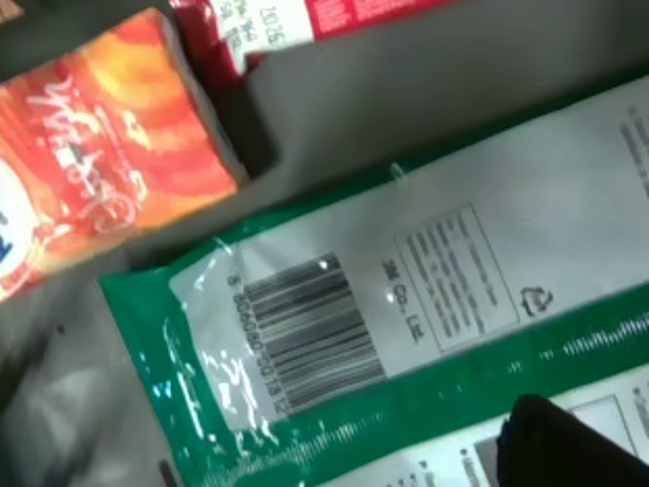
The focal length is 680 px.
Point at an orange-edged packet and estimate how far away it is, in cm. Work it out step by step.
Pixel: (80, 157)
Opposite edges: (36, 71), (120, 243)
Size in the image = sqrt((120 - 36)**2 + (243 - 71)**2) = 191 px
Real size ~ 4.8 cm
Depth = focal length * real size / size in the image = 680 * 4.8 / 191 = 17.1 cm
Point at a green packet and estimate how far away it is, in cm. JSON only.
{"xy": [610, 263], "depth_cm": 17.3}
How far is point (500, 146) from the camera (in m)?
0.178
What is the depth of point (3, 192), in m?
0.170
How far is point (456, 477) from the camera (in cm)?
18.1
